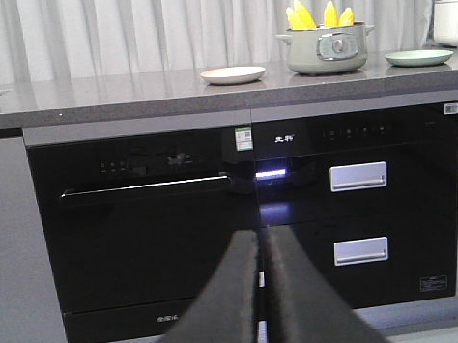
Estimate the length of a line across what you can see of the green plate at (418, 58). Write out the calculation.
Physical span ≈ 17.9 cm
Endpoints: (387, 60), (451, 56)
Span in pixels = sqrt((451 - 387)^2 + (60 - 56)^2) = 64 px
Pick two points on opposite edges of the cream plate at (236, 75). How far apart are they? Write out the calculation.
Physical span ≈ 17.8 cm
Endpoints: (202, 78), (264, 73)
Span in pixels = sqrt((264 - 202)^2 + (78 - 73)^2) = 62 px
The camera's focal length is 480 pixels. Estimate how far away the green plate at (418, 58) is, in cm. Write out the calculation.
Distance from the camera = focal length * physical span / span in pixels = 480 * 17.9 / 64 = 134.2 cm
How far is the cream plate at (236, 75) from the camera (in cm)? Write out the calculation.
Distance from the camera = focal length * physical span / span in pixels = 480 * 17.8 / 62 = 137.8 cm
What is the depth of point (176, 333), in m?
0.074
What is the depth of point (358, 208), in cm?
139.0
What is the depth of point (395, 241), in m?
1.431
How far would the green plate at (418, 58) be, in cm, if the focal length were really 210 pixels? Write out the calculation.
Distance from the camera = focal length * physical span / span in pixels = 210 * 17.9 / 64 = 58.7 cm
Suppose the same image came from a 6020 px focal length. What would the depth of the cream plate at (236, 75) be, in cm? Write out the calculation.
Distance from the camera = focal length * physical span / span in pixels = 6020 * 17.8 / 62 = 1728.3 cm
